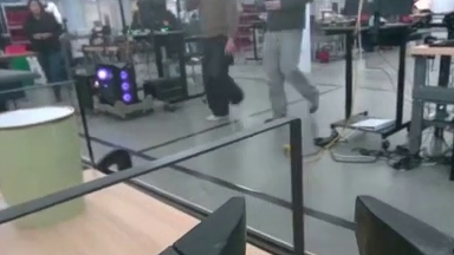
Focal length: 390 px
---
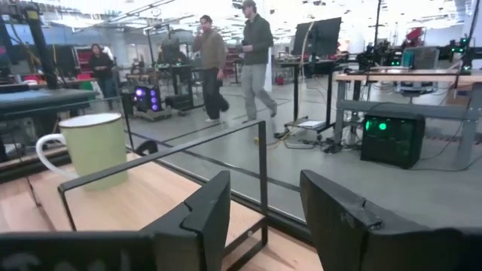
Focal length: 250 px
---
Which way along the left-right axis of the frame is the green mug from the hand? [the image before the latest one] Left
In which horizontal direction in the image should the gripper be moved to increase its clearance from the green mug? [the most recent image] Right
